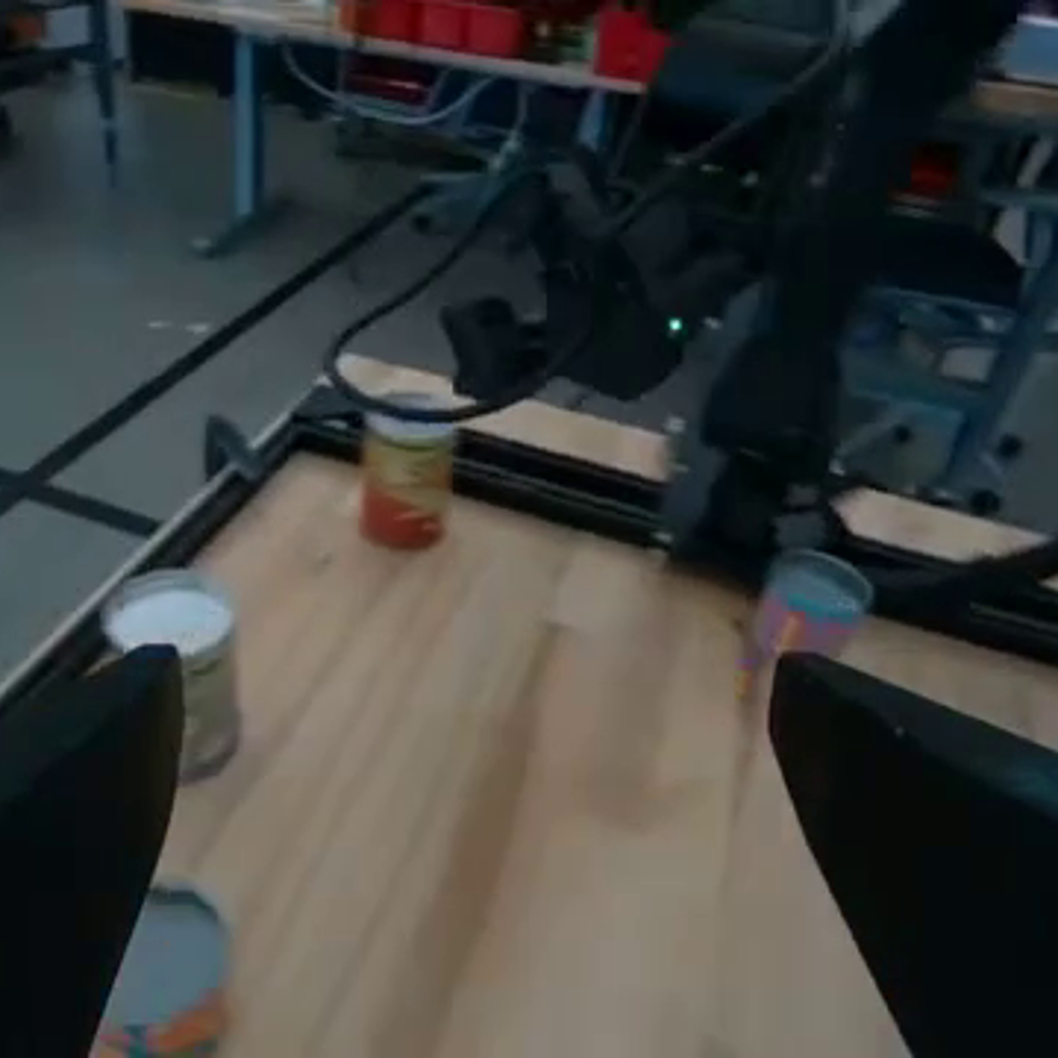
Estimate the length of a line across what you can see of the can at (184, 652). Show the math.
Real size ≈ 10.7 cm
Endpoints: (145, 577), (234, 746)
Size in pixels = sqrt((234 - 145)^2 + (746 - 577)^2) = 191 px
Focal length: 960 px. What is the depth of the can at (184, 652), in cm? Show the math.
Depth = focal length * real size / size in pixels = 960 * 10.7 / 191 = 53.8 cm
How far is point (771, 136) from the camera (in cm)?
42.8
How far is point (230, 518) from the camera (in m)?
0.729
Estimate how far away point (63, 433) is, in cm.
242.2
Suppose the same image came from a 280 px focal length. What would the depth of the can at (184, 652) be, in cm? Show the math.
Depth = focal length * real size / size in pixels = 280 * 10.7 / 191 = 15.7 cm
